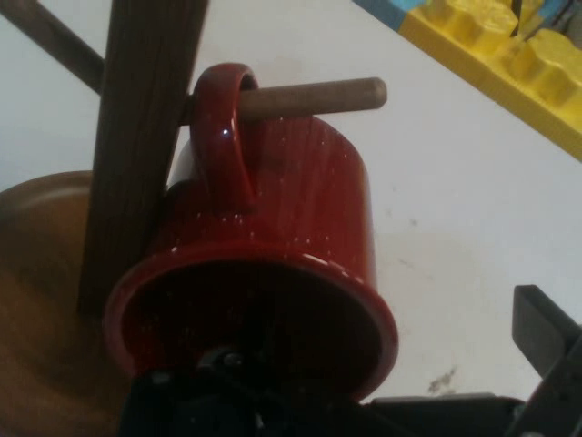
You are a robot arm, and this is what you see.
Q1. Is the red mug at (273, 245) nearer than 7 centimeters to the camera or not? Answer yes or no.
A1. No

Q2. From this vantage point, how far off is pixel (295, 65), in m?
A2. Looks like 0.457 meters.

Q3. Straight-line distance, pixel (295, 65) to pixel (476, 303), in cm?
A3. Close to 23.8 centimeters.

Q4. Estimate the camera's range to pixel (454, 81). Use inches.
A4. 20.7 inches from the camera.

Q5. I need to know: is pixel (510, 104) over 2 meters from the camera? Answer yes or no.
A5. No

